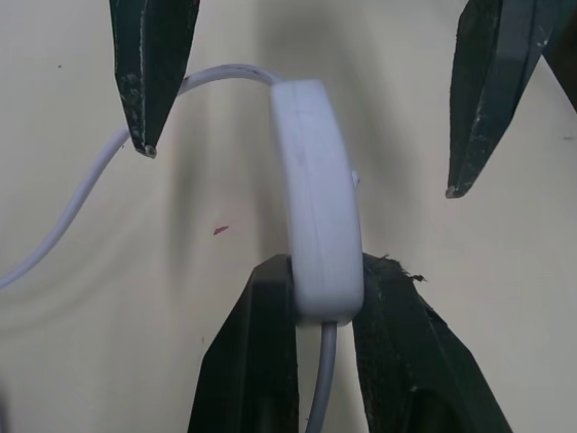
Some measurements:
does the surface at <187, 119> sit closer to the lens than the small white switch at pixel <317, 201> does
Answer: no
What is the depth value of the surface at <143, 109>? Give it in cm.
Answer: roughly 9.6cm
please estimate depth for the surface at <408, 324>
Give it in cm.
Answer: roughly 6.7cm
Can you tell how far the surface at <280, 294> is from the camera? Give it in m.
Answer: roughly 0.075m
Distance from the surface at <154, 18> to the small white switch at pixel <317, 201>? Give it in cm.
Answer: roughly 6.1cm
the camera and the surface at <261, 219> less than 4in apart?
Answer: no
